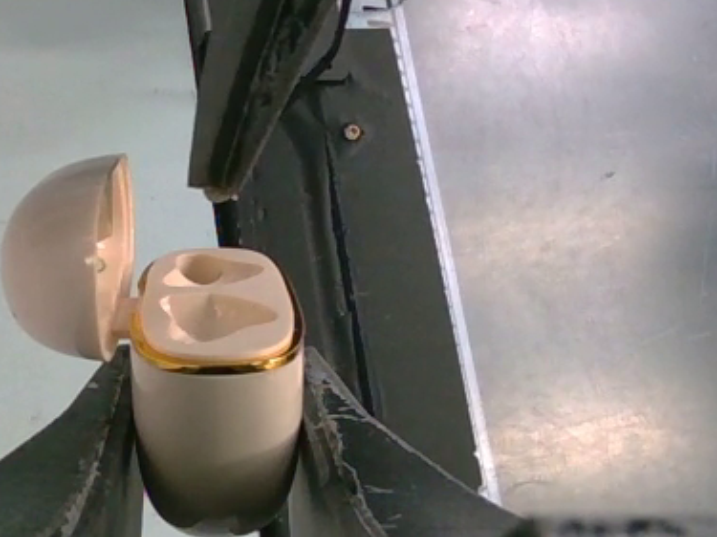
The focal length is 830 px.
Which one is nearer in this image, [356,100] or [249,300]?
[249,300]

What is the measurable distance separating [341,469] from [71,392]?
31.2 centimetres

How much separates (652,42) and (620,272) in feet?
0.597

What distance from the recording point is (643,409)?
20.43 inches

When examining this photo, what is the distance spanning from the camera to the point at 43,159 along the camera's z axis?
0.395 metres

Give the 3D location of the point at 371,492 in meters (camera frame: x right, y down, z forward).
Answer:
(0.001, 0.023, 0.085)

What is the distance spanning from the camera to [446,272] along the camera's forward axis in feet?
1.578

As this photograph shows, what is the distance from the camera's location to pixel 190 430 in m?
0.097

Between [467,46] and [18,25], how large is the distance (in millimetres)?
276

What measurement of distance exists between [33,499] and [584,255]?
483mm

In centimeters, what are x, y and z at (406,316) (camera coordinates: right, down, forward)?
(2.4, 2.6, 45.9)

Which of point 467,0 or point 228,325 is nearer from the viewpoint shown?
point 228,325

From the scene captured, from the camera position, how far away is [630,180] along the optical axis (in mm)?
566

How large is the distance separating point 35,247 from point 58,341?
12 millimetres

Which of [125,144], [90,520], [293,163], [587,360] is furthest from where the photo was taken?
[587,360]

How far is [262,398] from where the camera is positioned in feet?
0.323

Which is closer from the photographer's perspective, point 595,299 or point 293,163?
point 293,163

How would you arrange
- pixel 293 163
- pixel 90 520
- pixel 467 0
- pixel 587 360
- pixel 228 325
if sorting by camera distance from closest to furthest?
pixel 90 520
pixel 228 325
pixel 293 163
pixel 587 360
pixel 467 0

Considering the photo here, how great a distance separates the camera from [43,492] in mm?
80

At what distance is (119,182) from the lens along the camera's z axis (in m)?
0.105

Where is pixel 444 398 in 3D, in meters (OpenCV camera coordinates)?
(0.044, 0.070, 0.456)

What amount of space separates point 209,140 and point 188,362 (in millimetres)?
28

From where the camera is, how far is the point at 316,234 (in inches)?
17.70
